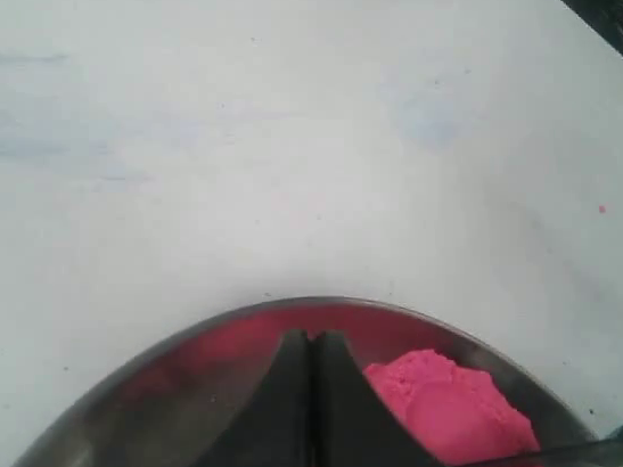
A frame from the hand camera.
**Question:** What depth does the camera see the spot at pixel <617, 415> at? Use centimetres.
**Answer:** Approximately 26.5 centimetres.

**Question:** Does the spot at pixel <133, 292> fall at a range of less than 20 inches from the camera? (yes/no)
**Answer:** Yes.

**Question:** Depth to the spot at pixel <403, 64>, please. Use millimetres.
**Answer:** Approximately 360 millimetres.

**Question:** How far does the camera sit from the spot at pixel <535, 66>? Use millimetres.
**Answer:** Approximately 440 millimetres.

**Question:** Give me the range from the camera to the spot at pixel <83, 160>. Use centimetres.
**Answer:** Approximately 23.3 centimetres.

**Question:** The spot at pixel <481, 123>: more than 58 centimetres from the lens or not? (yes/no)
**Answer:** No.

